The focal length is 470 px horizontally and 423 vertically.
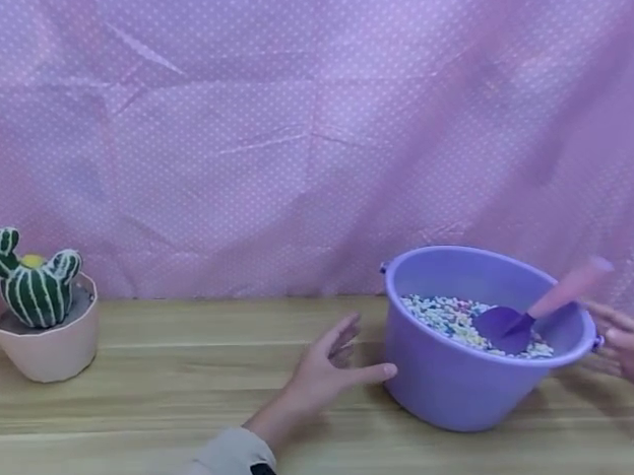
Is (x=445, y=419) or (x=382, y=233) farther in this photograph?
(x=382, y=233)

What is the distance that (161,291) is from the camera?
2.397 feet

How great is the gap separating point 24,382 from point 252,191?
1.359ft

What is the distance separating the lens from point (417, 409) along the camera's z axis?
610 mm

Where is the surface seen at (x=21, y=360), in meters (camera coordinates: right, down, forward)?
(-0.366, 0.173, 0.534)

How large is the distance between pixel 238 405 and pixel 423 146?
445 mm

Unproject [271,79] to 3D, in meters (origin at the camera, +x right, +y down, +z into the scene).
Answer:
(-0.054, -0.211, 0.562)

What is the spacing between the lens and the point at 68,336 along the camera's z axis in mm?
531

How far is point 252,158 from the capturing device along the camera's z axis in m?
0.620

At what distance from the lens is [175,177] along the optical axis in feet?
1.999

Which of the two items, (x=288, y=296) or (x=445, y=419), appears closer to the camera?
(x=445, y=419)

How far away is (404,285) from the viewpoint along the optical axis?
657mm

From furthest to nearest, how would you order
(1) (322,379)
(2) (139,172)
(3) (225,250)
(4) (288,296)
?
(4) (288,296) > (3) (225,250) > (2) (139,172) > (1) (322,379)

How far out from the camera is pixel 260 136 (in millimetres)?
605

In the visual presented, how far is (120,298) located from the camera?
2.376ft

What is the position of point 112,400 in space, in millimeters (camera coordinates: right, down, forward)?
(-255, 229, 561)

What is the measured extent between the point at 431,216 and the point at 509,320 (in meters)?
0.193

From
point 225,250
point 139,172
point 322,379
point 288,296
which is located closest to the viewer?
point 322,379

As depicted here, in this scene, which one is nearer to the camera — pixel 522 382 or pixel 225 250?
pixel 522 382

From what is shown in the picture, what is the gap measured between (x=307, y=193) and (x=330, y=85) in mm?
156

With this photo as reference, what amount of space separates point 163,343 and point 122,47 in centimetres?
44.2

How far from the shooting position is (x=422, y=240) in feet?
2.505

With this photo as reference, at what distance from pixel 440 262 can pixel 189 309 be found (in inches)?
14.81
